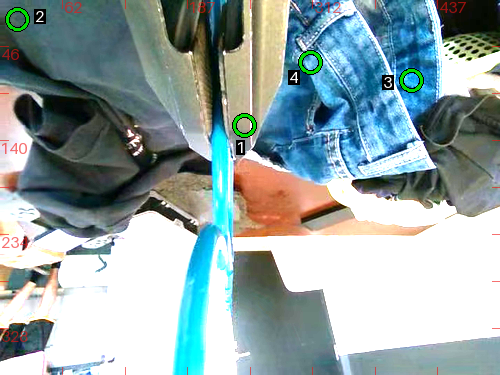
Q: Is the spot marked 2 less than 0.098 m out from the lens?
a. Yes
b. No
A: b.
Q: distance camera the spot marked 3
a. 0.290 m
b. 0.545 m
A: a.
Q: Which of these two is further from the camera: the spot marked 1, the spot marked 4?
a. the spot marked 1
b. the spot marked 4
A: b.
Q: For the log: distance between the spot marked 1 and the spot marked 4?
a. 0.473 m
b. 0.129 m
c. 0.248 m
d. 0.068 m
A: c.
